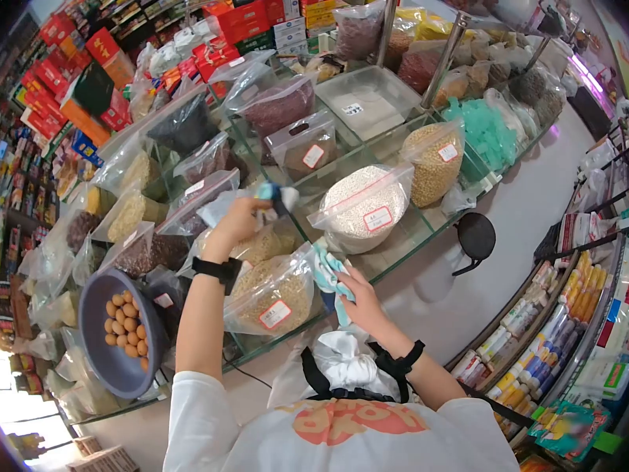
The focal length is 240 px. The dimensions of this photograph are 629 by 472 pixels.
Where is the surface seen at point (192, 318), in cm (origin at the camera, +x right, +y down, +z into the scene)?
(-18.2, 12.4, 31.4)

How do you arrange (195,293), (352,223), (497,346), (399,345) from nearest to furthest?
(195,293) < (399,345) < (352,223) < (497,346)

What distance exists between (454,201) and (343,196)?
34.1 cm

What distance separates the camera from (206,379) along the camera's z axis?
26.4cm

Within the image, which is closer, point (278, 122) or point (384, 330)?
point (384, 330)

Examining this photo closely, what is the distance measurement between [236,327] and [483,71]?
135.4cm

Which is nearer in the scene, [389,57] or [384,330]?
[384,330]

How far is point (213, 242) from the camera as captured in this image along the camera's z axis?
366 millimetres

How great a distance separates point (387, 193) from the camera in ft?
1.706

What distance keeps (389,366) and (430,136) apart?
56.8cm

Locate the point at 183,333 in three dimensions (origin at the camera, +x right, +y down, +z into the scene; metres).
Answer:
(-0.201, 0.149, 0.309)

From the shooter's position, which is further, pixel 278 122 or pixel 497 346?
pixel 497 346

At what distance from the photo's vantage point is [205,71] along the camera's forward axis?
125.3 centimetres

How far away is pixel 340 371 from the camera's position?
15.48 inches

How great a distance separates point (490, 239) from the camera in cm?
111.9

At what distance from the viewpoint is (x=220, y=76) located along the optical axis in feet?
2.312

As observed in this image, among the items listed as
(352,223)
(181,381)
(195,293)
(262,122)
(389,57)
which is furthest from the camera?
(389,57)

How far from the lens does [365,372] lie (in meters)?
0.378

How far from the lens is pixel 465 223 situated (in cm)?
114.0

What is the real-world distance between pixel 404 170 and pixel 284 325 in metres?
0.435

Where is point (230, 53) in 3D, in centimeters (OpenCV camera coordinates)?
(-58.1, -125.3, 123.9)

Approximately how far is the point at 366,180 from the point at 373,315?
0.294 meters

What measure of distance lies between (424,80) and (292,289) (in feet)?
3.050
